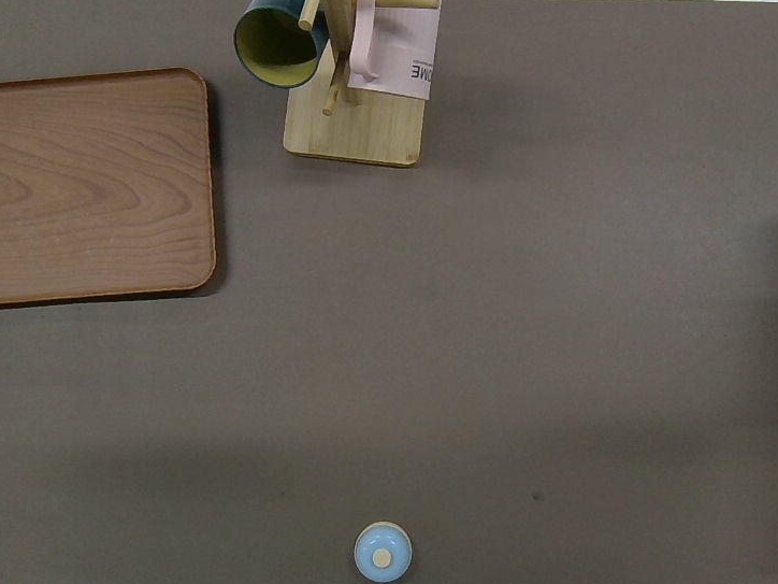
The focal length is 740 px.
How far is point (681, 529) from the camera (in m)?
0.835
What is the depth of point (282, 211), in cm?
86.3
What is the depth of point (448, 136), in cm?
87.6
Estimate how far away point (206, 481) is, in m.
0.838
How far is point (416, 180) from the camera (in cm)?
87.3
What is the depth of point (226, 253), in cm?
85.9
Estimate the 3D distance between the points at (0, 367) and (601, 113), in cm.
76.0
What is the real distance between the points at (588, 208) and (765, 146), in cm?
22.6
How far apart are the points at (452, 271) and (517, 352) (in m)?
0.119
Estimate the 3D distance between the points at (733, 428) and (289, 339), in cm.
52.0
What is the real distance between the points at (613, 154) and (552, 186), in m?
0.082
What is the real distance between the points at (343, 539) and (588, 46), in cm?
64.8
